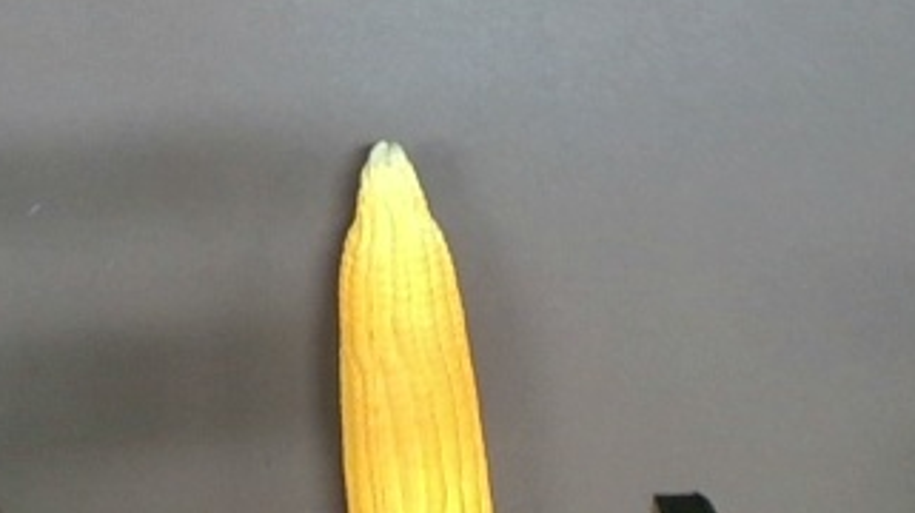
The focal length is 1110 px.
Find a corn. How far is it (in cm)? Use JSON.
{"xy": [417, 477], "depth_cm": 35.8}
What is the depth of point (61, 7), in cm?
39.4
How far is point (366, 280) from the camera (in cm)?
36.5
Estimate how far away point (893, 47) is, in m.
0.41
